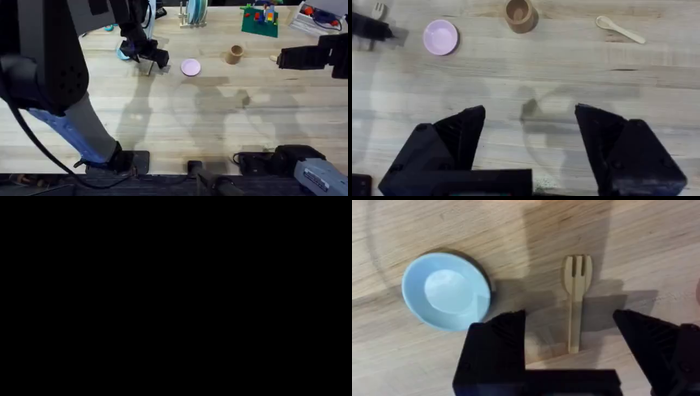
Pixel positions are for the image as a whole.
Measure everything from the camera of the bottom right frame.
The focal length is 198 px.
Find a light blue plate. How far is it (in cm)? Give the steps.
Position in the image: (445, 289)
Endpoints: (404, 274), (488, 308)
Size in pixels = sqrt((488 - 404)^2 + (308 - 274)^2) = 91 px
Actual size: about 7.8 cm
Distance from the camera = focal length * actual size / size in pixels = 198 * 7.8 / 91 = 17.0 cm
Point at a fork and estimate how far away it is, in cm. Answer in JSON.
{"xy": [574, 298], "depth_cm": 19.8}
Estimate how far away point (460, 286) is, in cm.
18.3
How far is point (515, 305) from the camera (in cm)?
20.2
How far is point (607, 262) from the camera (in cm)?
18.4
